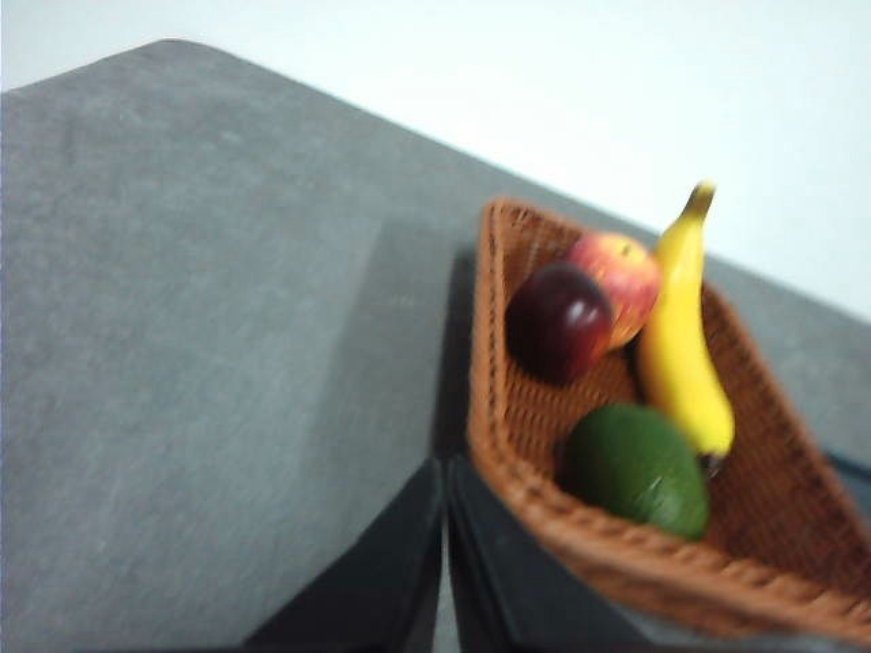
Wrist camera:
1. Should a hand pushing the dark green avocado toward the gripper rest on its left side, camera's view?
no
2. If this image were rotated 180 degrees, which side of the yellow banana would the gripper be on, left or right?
right
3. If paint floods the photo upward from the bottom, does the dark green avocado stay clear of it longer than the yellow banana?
no
